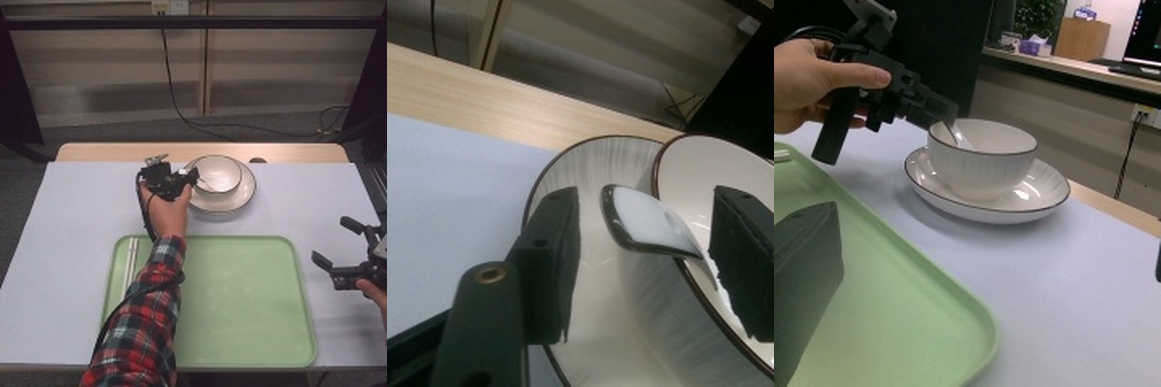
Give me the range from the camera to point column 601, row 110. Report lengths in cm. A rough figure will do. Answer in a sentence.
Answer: The distance from the camera to point column 601, row 110 is 33 cm.
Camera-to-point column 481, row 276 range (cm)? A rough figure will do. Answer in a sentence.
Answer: In camera coordinates, point column 481, row 276 has a depth of 7 cm.
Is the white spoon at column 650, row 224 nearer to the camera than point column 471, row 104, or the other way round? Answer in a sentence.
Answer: Comparing point column 471, row 104 with the white spoon at column 650, row 224, the nearer to the camera is the white spoon at column 650, row 224.
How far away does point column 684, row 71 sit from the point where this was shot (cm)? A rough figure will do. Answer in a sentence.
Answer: Along the camera's viewing axis, point column 684, row 71 is 163 cm out.
